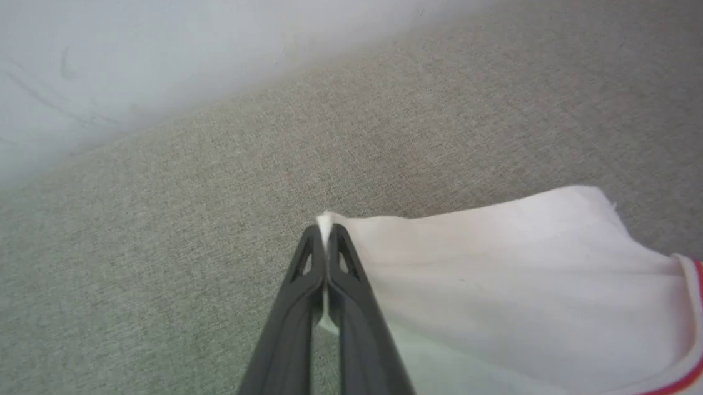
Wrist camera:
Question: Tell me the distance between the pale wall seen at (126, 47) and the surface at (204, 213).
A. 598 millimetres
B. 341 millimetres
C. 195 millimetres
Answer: C.

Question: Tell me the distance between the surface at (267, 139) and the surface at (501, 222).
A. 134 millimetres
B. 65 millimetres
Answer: A.

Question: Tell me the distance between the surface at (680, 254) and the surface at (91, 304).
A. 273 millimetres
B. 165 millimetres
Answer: A.

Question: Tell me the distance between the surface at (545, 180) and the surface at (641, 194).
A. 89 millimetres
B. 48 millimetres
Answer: B.

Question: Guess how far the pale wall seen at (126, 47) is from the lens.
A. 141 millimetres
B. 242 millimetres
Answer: B.

